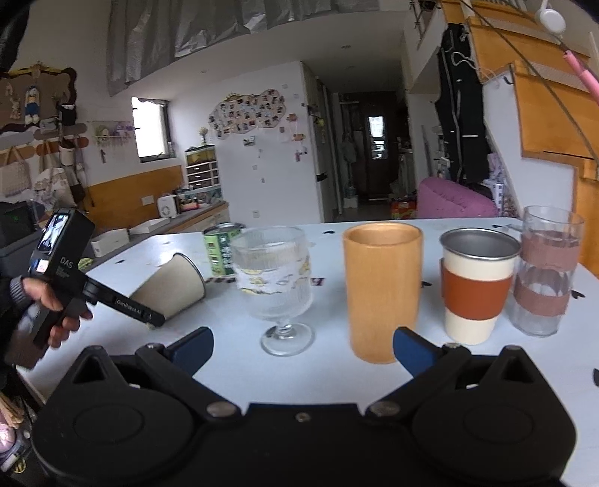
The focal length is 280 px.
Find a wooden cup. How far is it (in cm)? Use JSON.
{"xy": [382, 288], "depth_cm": 20.3}
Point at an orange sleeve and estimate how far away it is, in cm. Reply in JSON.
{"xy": [477, 288], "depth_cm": 20.0}
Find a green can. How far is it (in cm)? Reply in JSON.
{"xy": [221, 251], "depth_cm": 45.2}
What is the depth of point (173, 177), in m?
2.786
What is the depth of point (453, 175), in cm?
104.2
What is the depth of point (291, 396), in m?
0.212
